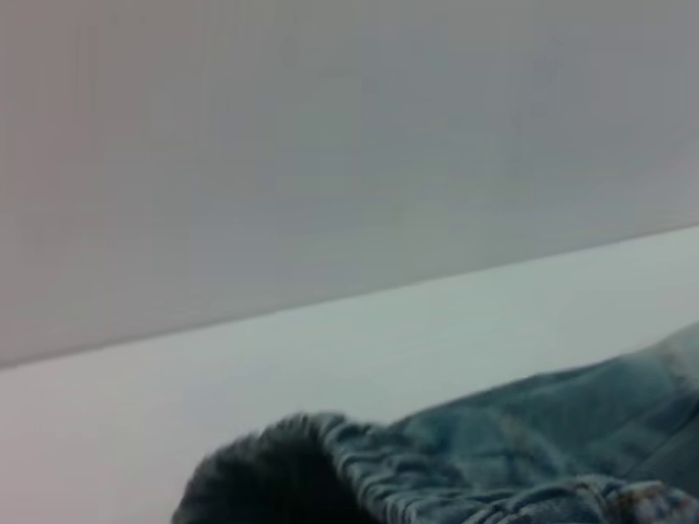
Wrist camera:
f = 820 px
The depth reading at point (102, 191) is 35.8 centimetres.
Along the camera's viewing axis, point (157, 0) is 32.7 centimetres out.
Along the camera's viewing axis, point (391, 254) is 46.9 centimetres out.
